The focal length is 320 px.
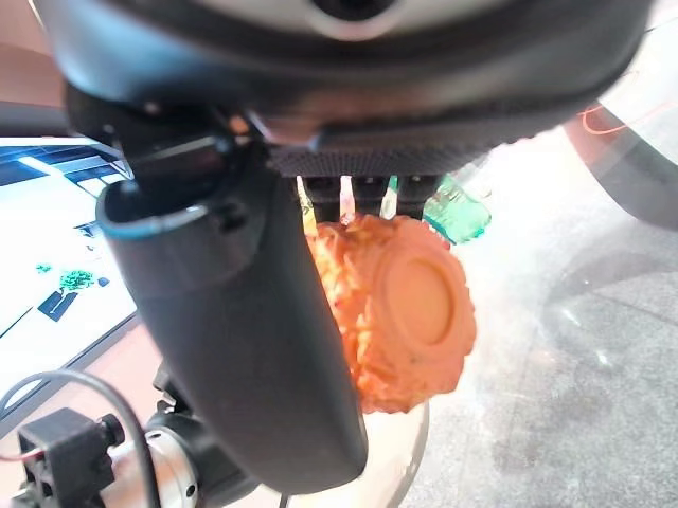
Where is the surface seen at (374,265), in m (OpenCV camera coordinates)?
(0.011, 0.000, 0.099)

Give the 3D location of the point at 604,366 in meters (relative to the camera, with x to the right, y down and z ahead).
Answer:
(0.406, 0.157, 0.491)

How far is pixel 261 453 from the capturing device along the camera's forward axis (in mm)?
84

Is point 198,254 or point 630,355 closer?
point 198,254

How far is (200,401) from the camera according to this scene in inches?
2.83

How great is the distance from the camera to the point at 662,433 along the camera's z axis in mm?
383

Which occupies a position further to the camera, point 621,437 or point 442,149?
point 621,437

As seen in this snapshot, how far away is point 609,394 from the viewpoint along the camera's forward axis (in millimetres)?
461

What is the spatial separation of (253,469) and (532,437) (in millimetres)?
581

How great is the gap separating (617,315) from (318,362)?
0.648m

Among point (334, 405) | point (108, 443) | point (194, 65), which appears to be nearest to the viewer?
point (194, 65)

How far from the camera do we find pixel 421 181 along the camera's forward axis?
0.117 m

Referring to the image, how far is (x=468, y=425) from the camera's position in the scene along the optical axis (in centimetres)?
62.5

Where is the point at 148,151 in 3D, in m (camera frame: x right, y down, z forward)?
(-0.028, -0.017, 0.048)

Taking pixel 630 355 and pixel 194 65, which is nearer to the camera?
pixel 194 65

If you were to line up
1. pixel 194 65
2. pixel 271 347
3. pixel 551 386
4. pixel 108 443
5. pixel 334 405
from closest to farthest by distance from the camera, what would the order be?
pixel 194 65 < pixel 271 347 < pixel 334 405 < pixel 108 443 < pixel 551 386

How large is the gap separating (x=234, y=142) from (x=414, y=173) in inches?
1.49

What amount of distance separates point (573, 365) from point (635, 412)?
0.372 feet

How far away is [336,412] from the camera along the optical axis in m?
0.086

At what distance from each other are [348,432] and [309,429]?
14 mm

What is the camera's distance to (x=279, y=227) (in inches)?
2.25

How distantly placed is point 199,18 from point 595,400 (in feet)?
2.063

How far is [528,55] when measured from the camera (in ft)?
0.140
